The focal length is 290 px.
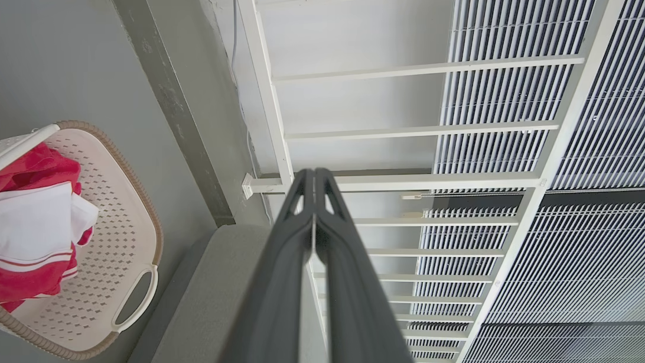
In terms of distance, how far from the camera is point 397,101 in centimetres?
104.8

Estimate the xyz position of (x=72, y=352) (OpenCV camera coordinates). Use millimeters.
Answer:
(-297, 205, 320)

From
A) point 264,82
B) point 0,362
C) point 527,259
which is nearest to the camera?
point 0,362

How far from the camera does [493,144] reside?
3.009 ft

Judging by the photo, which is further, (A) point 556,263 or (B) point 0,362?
(A) point 556,263

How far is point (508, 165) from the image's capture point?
0.960 meters

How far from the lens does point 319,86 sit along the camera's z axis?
1013 millimetres

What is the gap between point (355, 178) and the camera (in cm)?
102.3

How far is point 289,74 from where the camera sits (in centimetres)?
99.9

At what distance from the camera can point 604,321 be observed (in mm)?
1498

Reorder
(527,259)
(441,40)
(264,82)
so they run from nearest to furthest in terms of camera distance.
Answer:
(264,82)
(441,40)
(527,259)

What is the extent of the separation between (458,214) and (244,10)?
1.008m

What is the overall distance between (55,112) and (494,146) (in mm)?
1096

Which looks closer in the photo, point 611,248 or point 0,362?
point 0,362

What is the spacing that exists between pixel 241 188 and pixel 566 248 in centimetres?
131.1

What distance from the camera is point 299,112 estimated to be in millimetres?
1098

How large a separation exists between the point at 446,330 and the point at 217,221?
1303mm

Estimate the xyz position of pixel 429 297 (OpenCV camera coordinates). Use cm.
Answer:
(50.2, 54.6, 141.8)

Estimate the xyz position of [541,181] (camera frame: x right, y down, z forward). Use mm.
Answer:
(683, -1, 924)

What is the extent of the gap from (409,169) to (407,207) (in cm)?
15.4

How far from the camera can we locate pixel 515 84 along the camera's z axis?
0.785 meters

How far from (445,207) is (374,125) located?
41.6 cm

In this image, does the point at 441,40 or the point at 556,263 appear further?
the point at 556,263
